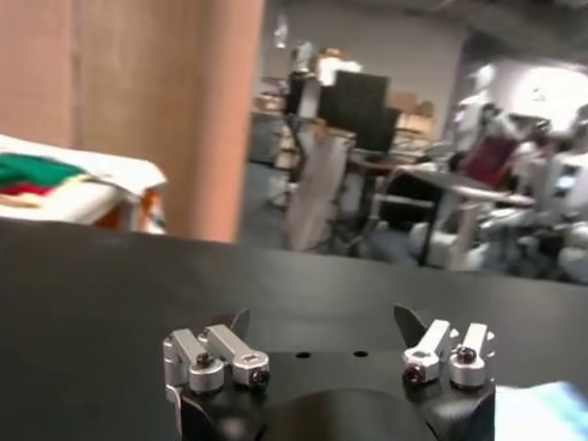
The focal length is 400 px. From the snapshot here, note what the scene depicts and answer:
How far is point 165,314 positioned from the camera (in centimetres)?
40.2

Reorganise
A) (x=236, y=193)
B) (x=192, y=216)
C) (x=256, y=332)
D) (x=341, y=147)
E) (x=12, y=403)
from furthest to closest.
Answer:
(x=341, y=147) → (x=192, y=216) → (x=236, y=193) → (x=256, y=332) → (x=12, y=403)

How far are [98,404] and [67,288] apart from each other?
182mm

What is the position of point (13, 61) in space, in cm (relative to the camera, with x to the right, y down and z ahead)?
(-112.7, -63.8, 161.4)

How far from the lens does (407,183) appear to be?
12.852ft

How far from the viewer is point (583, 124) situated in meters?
1.718

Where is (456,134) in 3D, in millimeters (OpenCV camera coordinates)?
(1203, -631, 2857)

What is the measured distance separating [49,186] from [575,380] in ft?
2.629

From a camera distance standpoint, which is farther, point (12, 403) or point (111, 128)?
point (111, 128)

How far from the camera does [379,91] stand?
2.136 m

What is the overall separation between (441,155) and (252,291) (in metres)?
2.864

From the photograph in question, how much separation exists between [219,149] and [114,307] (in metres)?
1.308

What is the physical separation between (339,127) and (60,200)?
5.834 ft

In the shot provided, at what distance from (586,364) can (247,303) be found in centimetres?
39.3

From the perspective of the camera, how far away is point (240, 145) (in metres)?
1.479

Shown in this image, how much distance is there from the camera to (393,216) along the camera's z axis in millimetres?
4029

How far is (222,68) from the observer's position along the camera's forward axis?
63.29 inches

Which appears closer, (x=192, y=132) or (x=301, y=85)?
(x=192, y=132)

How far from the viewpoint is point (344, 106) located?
7.306 ft

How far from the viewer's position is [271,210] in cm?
381.6

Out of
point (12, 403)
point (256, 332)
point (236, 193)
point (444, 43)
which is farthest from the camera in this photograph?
point (444, 43)

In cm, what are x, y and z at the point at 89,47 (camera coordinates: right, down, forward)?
(-77.2, -65.2, 150.5)

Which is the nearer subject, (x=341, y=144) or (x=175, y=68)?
(x=175, y=68)
